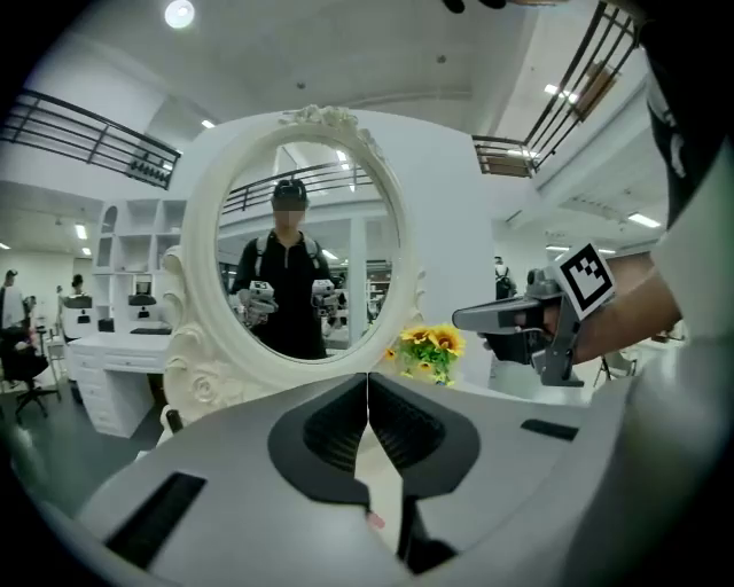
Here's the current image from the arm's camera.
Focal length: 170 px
**depth from camera for the surface at [411, 229]**
19.1 in

**I'm trying to figure out if the surface at [414, 300] or the surface at [240, 369] is closer to the camera. Which?**
the surface at [240, 369]

**Where along the depth axis is the surface at [468, 386], counting from the camera?**
21.0 in

**Of the two, the surface at [459, 342] and the surface at [486, 266], which one is farther back?**
the surface at [486, 266]

